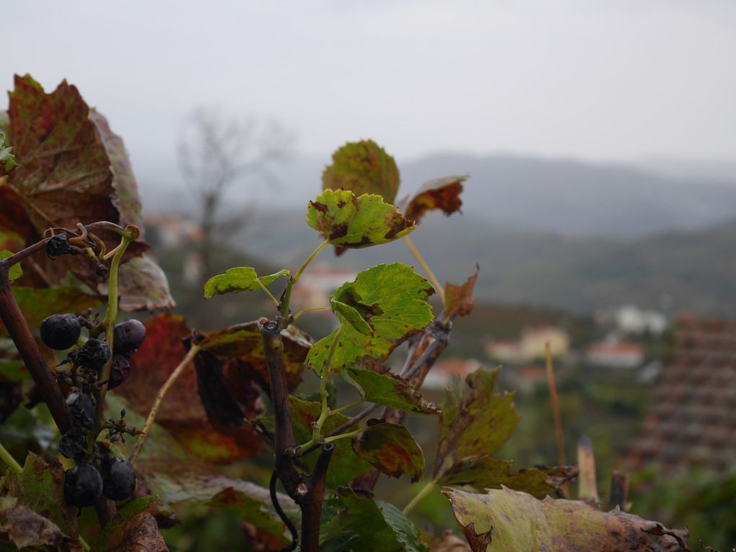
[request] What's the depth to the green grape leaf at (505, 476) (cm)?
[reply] About 43.8 cm.
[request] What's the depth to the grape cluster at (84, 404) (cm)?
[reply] About 37.9 cm.
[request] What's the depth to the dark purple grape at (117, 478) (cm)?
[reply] About 38.3 cm.
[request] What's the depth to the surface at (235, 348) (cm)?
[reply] About 45.1 cm.
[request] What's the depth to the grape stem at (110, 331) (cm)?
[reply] About 38.1 cm.
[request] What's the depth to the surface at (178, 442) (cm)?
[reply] About 50.5 cm.
